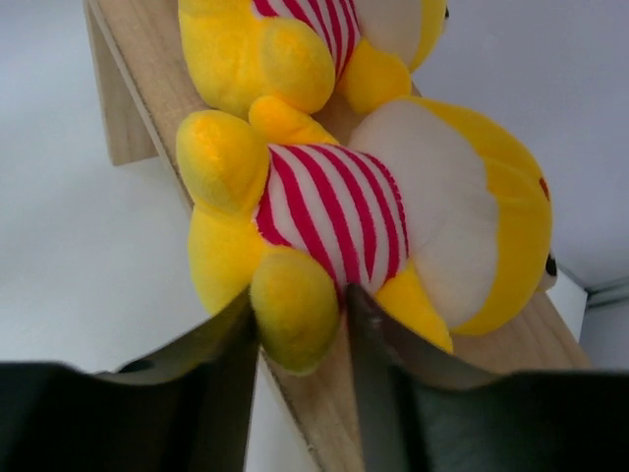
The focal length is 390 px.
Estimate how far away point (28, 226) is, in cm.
35.5
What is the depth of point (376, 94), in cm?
20.7
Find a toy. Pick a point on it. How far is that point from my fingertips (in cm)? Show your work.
Where the fingertips would meet: at (304, 291), depth ≈ 14.9 cm
Toy: at (427, 211), depth ≈ 15.7 cm
Ahead = object depth − fingertip depth = 15.7 − 14.9 = 0.8 cm
Right of the fingertips ≈ 5.0 cm
Down from the fingertips ≈ -3.1 cm
Distance = √(ahead² + right² + down²) = √(0.8² + 5.0² + (-3.1)²) = 5.9 cm
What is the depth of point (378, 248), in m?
0.148
